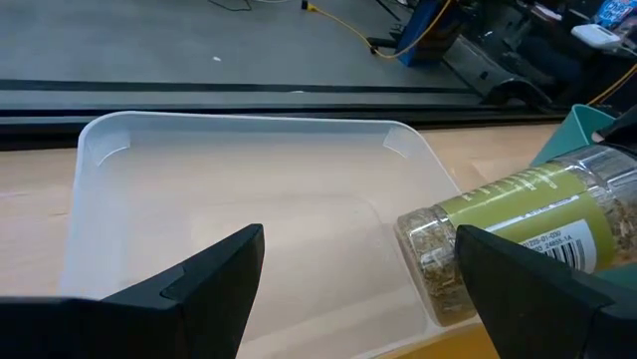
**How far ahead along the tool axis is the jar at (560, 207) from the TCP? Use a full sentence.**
Along the tool axis, the jar at (560, 207) sits beyond the tool tip by 7mm.

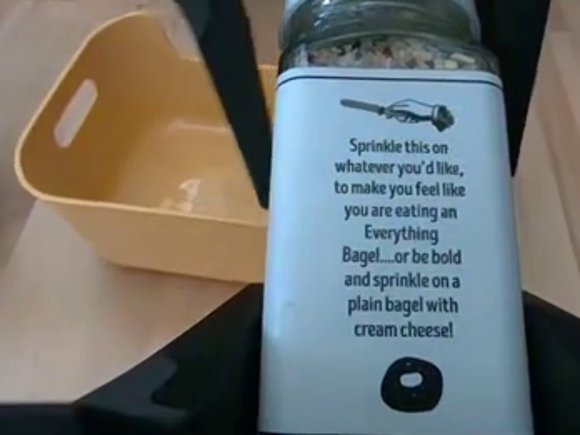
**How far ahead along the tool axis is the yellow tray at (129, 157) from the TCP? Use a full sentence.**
Along the tool axis, the yellow tray at (129, 157) sits beyond the tool tip by 241mm.

